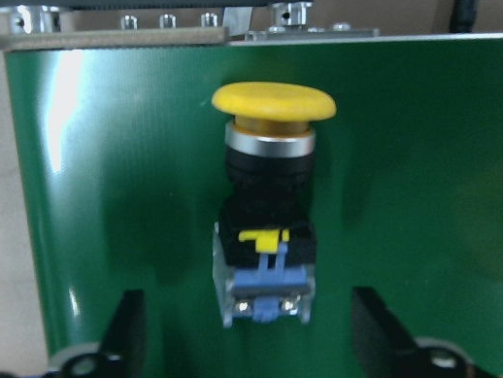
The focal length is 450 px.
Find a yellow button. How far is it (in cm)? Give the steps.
Position in the image: (258, 100)
Edge pixels: (214, 95), (335, 108)
Size in the image = √((335 - 214)² + (108 - 95)²) = 122 px
Real size ≈ 4.0 cm
Distance from the camera = focal length × real size / size in the image = 450 × 4.0 / 122 = 14.8 cm
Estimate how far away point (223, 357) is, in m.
0.183
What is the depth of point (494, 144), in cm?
17.5
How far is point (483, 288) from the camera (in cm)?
18.9
